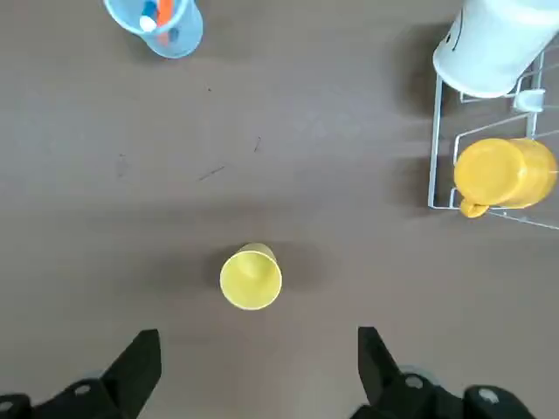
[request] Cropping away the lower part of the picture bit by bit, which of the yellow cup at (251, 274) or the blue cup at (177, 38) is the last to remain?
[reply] The blue cup.
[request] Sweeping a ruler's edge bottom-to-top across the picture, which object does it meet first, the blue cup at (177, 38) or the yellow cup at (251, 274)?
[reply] The yellow cup.
